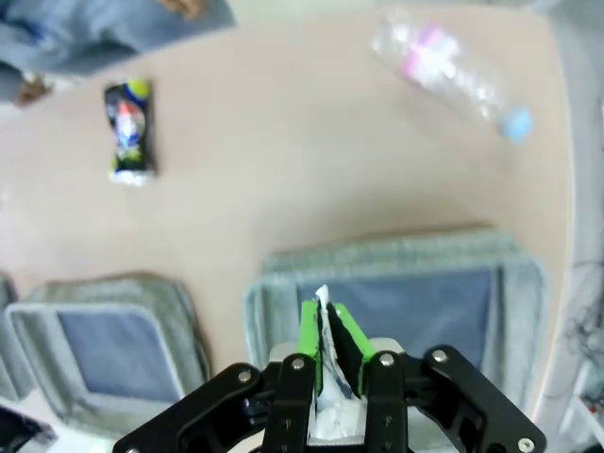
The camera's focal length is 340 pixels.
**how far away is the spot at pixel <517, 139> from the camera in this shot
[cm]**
roughly 27.5 cm

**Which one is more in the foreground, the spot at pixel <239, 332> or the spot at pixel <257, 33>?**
the spot at pixel <257, 33>

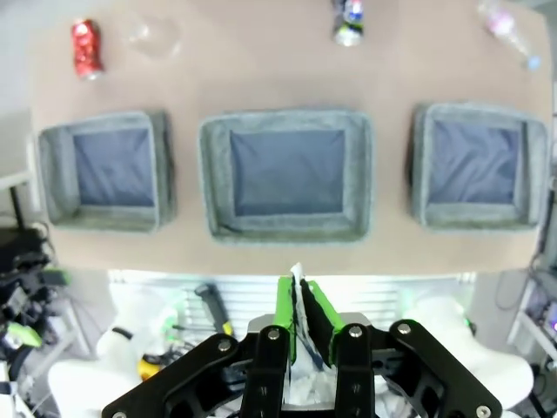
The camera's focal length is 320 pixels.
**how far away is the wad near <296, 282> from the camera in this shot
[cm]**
roughly 14.0 cm

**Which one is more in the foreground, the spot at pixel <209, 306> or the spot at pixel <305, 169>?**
the spot at pixel <305, 169>

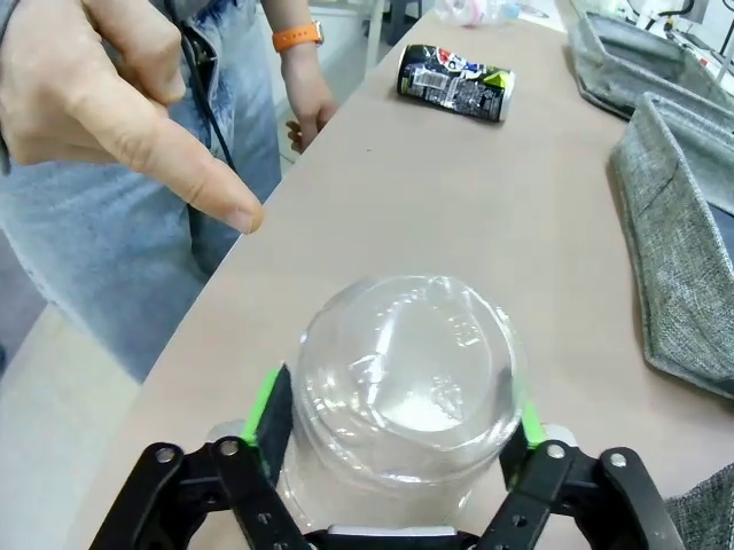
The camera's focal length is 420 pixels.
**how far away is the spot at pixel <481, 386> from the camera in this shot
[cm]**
roughly 11.6 cm

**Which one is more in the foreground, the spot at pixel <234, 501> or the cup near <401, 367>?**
the spot at pixel <234, 501>

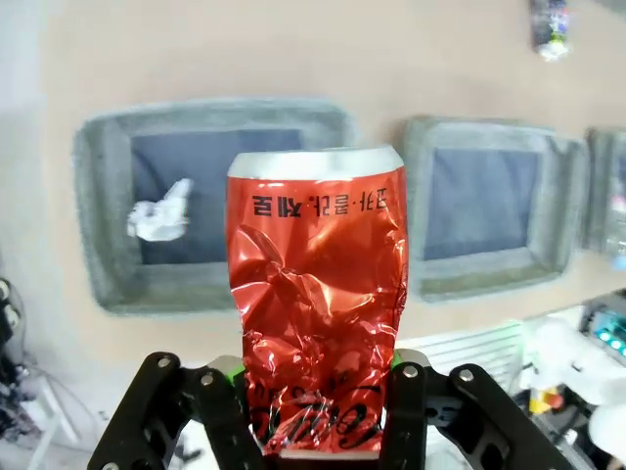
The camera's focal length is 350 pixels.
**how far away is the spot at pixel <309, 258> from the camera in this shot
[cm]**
roughly 9.4 cm

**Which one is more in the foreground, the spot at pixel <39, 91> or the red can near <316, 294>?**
the red can near <316, 294>

